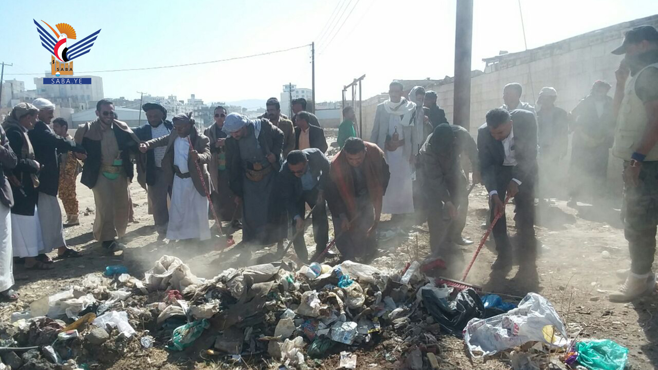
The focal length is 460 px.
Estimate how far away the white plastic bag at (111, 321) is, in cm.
352.1
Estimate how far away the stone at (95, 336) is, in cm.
332.2
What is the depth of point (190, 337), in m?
3.391
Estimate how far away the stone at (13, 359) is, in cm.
320.7
